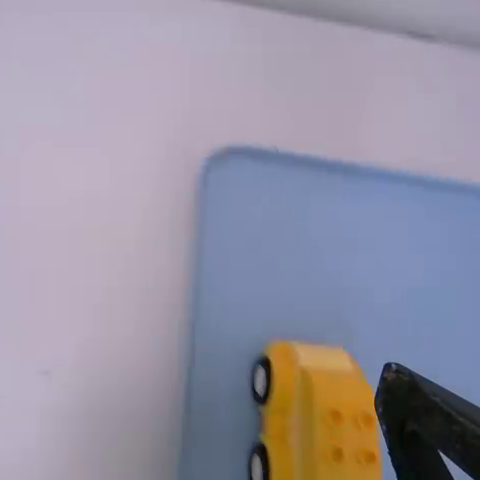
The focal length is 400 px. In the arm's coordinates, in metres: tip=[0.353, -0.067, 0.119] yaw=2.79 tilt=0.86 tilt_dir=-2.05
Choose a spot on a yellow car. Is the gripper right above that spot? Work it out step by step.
Yellow car: at (313, 393)
Going straight down, the gripper lands at: (148, 399)
Gap right in the picture ≈ 0.077 m
Gap up in the picture ≈ 0.001 m
Picture right, in the arm's axes = (cos(yaw), sin(yaw)) = (cos(2.79), sin(2.79)) = (-0.939, 0.344)
Picture up, in the arm's axes = (-sin(yaw), cos(yaw)) = (-0.344, -0.939)
Move = gap right × picture right + gap up × picture up = 0.077 × (-0.939, 0.344) + 0.001 × (-0.344, -0.939) = (-0.073, 0.026) m
Goal = tip + move = (0.353, -0.067) + (-0.073, 0.026) = (0.280, -0.041) m
Distance to move = √((-0.073)² + 0.026²) = 0.077 m
Lined up (within 0.02 m)? 0.077 ≥ 0.02, so no
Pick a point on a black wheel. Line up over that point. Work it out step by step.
Black wheel: at (260, 374)
Going straight down, the gripper lands at: (148, 399)
Gap right in the picture ≈ 0.066 m
Gap up in the picture ≈ 0.014 m
Picture right, in the arm's axes = (cos(yaw), sin(yaw)) = (cos(2.79), sin(2.79)) = (-0.939, 0.344)
Picture up, in the arm's axes = (-sin(yaw), cos(yaw)) = (-0.344, -0.939)
Move = gap right × picture right + gap up × picture up = 0.066 × (-0.939, 0.344) + 0.014 × (-0.344, -0.939) = (-0.067, 0.010) m
Goal = tip + move = (0.353, -0.067) + (-0.067, 0.010) = (0.286, -0.057) m
Distance to move = √((-0.067)² + 0.010²) = 0.068 m
Lined up already (within 0.02 m)? 0.068 ≥ 0.02, so no
